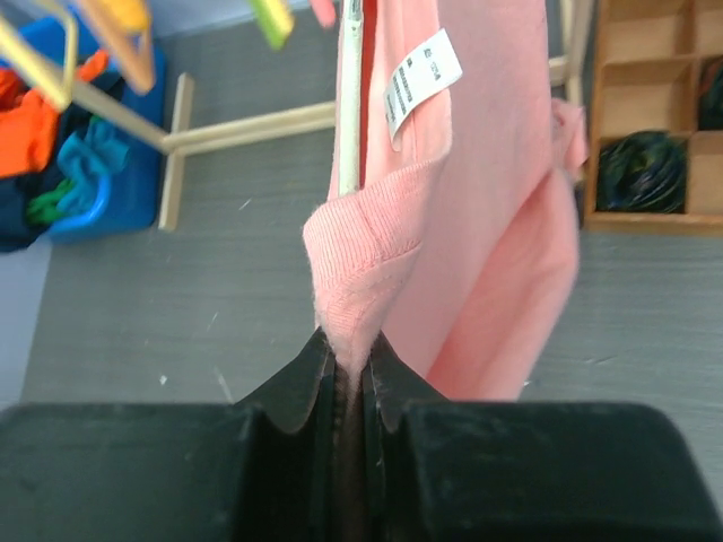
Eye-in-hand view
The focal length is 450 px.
the spot at (592, 76) distance from viewpoint	517 millimetres.
the spot at (298, 233) depth (from camera)	629 millimetres.
the spot at (19, 228) observed depth	595 millimetres.
the spot at (290, 105) observed depth	678 millimetres.
distance from camera to the spot at (620, 383)	452 millimetres.
the spot at (620, 383) ↔ the spot at (290, 105) distance	573 millimetres.
depth reading for the spot at (110, 101)	613 millimetres.
